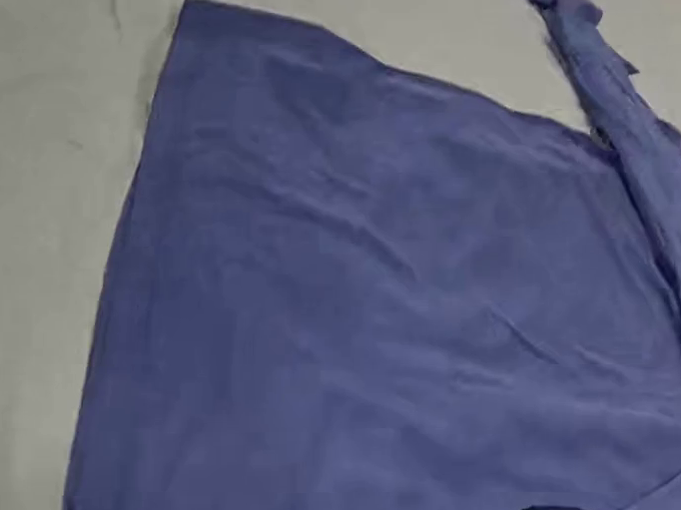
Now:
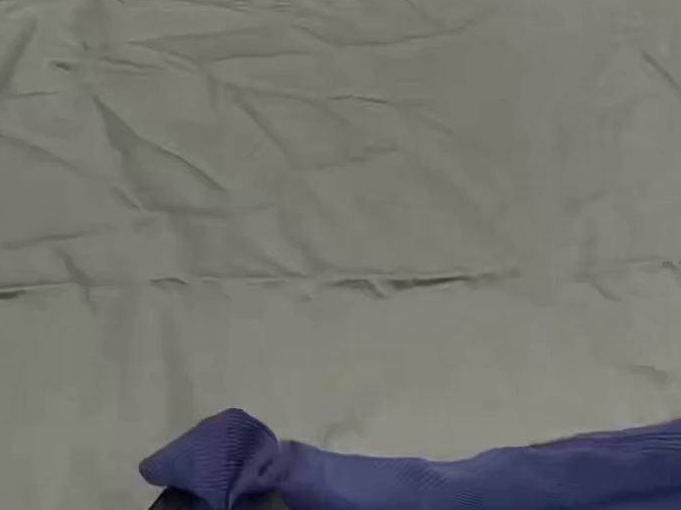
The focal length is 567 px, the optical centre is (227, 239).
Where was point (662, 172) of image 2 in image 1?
[526, 51]
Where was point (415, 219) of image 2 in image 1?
[366, 5]
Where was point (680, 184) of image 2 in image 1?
[537, 60]
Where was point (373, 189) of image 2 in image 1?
out of view
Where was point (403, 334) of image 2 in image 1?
[348, 36]
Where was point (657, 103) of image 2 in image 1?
[541, 28]
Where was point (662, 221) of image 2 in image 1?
[514, 65]
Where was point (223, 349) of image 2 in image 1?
[261, 11]
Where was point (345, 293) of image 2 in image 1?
[323, 14]
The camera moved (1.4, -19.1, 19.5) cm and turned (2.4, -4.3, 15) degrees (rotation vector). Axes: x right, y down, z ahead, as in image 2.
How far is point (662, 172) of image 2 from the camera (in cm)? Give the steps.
Match in image 1: (526, 51)
Lens distortion: too large to triangulate
Depth by eye ≈ 26.3 cm
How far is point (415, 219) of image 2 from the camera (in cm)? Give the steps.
Match in image 1: (366, 5)
Lens distortion: too large to triangulate
Depth by eye ≈ 23.5 cm
